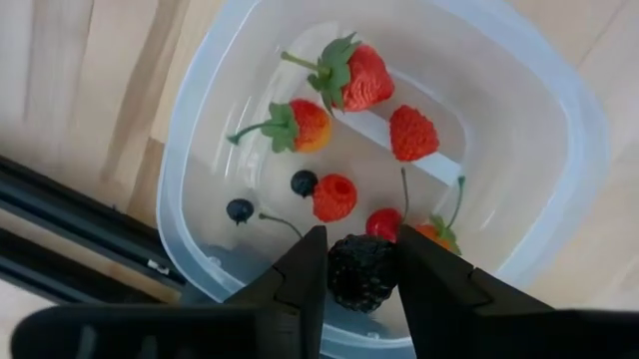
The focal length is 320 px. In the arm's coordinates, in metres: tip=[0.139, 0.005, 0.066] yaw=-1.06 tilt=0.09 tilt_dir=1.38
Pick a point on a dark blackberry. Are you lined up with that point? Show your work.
Dark blackberry: at (360, 271)
Spot straight below the gripper: (350, 180)
Offset right in the picture ~ 0.003 m
Offset up in the picture ~ 0.001 m
Picture right, in the arm's axes = (cos(yaw), sin(yaw)) = (cos(-1.06), sin(-1.06)) = (0.489, -0.872)
Picture up, in the arm's axes = (-sin(yaw), cos(yaw)) = (0.872, 0.489)
Move = offset right * picture right + offset up * picture up = 0.003 * (0.489, -0.872) + 0.001 * (0.872, 0.489) = (0.002, -0.002) m
Target = tip + move = (0.139, 0.005) + (0.002, -0.002) = (0.141, 0.003) m
Distance to move = sqrt(0.002**2 + (-0.002)**2) = 0.003 m
Lined up (within 0.02 m)? 0.003 < 0.02, so yes
